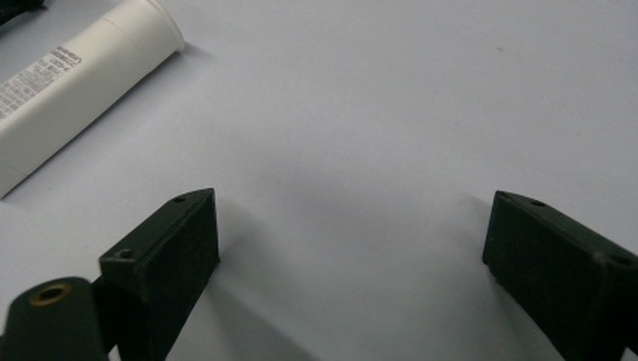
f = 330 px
In this picture, how far from the camera is point x=361, y=160, in cm?
11.8cm

Between point x=181, y=236 and point x=531, y=151, which is nearer the lens?
point x=181, y=236

Tell me the distance between point x=361, y=160 and point x=176, y=66. In cm, please.
9.2cm

Which object lies further away from the lens, point x=218, y=187 or point x=176, y=66?
point x=176, y=66

Depth comparison between point x=419, y=110 and point x=614, y=343: which is farther?
point x=419, y=110

What's the 3D distance point x=614, y=343 to point x=218, y=187, in cm?
10.6cm

